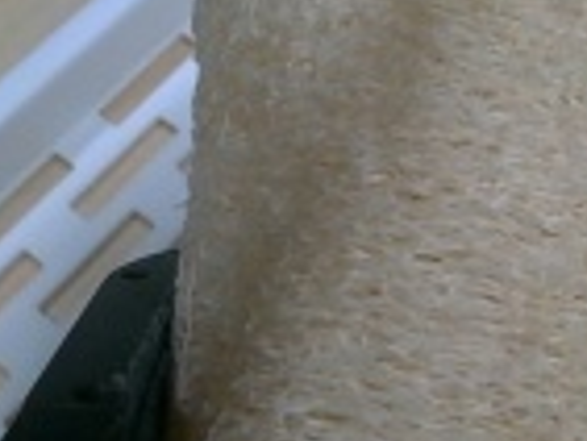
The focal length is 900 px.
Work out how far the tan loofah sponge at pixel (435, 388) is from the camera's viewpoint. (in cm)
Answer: 5.7 centimetres
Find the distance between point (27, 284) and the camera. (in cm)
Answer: 14.2 centimetres
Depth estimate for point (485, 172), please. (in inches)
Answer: 2.4 inches
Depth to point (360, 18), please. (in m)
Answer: 0.067 metres
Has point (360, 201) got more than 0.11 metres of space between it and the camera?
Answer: No
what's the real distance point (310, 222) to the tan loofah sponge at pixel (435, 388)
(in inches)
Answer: 0.6 inches
